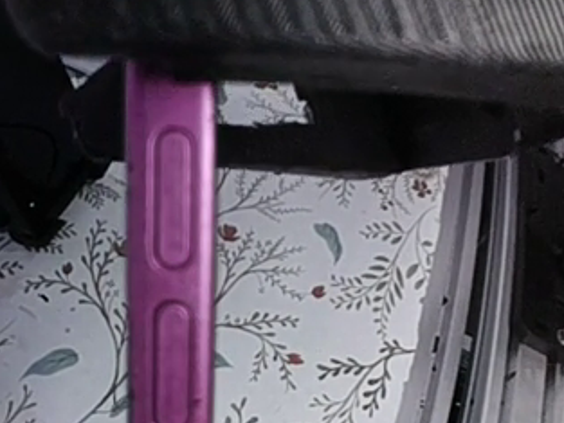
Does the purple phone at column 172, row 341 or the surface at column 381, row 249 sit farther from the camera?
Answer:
The surface at column 381, row 249 lies farther out.
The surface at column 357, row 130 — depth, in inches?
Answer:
Maybe 6.0 inches.
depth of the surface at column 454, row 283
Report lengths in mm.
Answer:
Roughly 359 millimeters.
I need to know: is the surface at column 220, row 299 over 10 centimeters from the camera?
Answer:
yes
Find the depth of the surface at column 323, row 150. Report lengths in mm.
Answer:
About 151 millimeters from the camera.
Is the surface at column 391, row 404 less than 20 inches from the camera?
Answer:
yes
